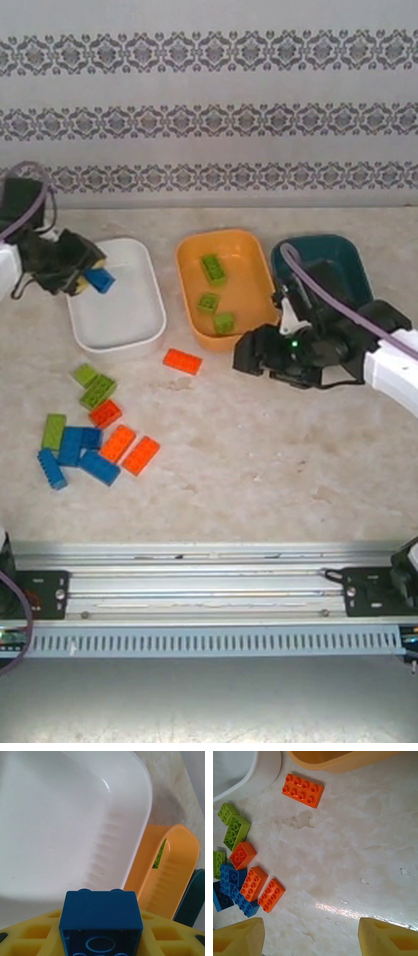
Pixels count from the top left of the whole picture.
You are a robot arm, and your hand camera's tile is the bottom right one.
### How close are the fingertips to the lone orange brick at (302,790), distance-wise (centimetres)?
21.2 centimetres

